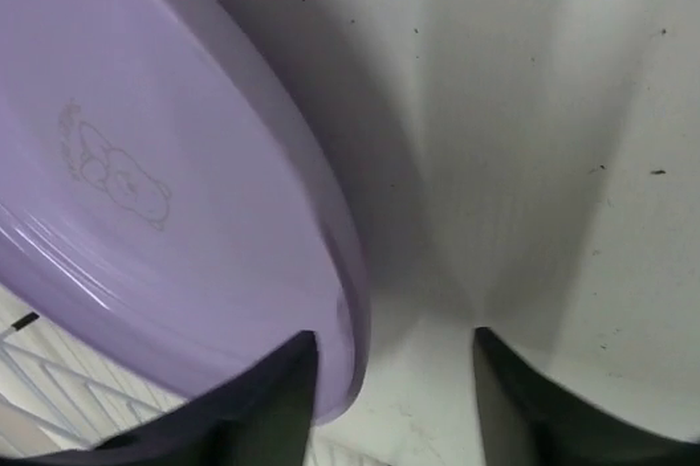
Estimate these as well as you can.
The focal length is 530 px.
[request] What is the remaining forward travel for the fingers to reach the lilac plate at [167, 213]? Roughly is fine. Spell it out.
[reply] twenty-eight millimetres
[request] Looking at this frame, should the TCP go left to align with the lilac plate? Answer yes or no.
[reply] yes
